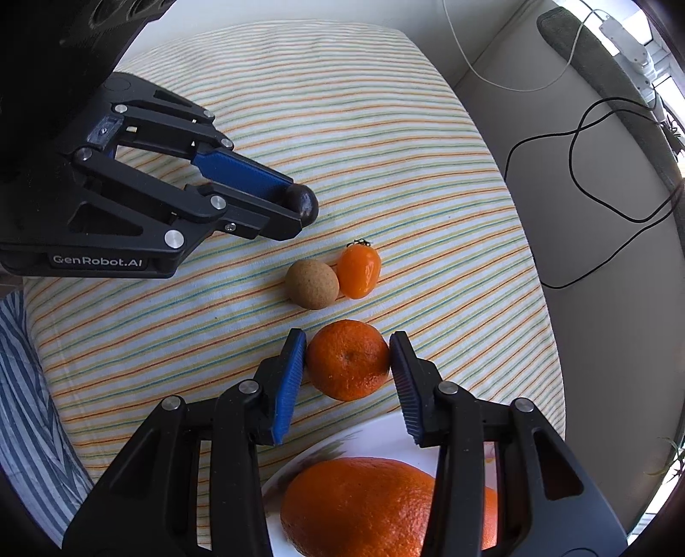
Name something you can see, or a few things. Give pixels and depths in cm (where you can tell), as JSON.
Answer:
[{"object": "large orange", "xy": [363, 506]}, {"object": "mandarin", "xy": [347, 359], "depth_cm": 11.3}, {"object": "white plate", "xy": [376, 433], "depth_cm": 12.1}, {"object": "tan round fruit", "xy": [312, 283], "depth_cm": 13.2}, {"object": "plum", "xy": [305, 204], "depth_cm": 13.5}, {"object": "small orange tomato-like fruit", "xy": [358, 271], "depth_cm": 13.9}]

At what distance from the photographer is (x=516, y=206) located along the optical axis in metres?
0.37

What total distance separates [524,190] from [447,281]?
0.32 meters

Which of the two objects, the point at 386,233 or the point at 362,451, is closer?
the point at 362,451

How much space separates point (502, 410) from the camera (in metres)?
0.07

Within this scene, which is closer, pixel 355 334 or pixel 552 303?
pixel 355 334

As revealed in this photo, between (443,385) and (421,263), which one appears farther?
(421,263)

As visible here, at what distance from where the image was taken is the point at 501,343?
17.3cm

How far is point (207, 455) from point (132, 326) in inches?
3.55

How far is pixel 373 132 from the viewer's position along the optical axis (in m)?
0.18

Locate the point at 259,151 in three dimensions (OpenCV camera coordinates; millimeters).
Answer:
(-57, -83, 157)

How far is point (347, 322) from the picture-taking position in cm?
12.5

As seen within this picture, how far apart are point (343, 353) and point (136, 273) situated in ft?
0.30

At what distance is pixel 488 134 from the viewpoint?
0.36 meters

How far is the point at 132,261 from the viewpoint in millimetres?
66

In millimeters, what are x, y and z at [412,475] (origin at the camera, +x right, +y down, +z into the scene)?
(27, 79, 79)

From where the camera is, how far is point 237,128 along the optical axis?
15.6 centimetres

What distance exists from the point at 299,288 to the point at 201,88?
7.49 inches
